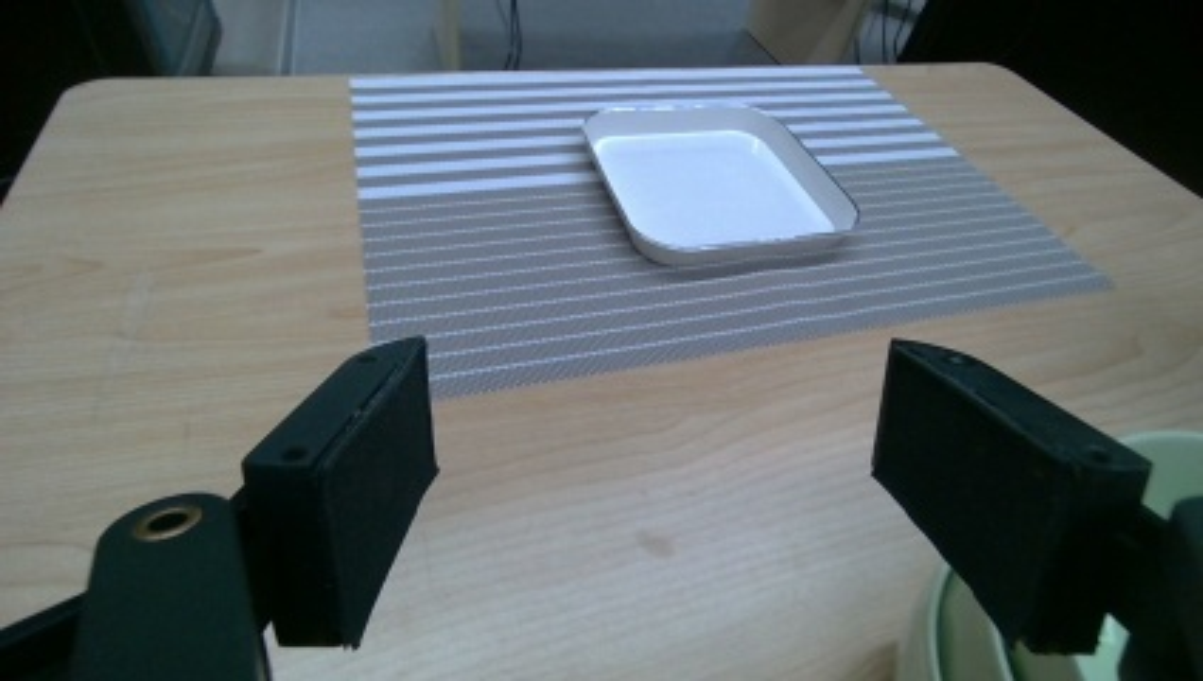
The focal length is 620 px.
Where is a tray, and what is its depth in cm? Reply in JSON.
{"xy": [724, 194], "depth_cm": 40.4}
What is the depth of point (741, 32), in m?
2.23
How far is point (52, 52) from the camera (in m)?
1.00
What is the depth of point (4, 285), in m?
0.29
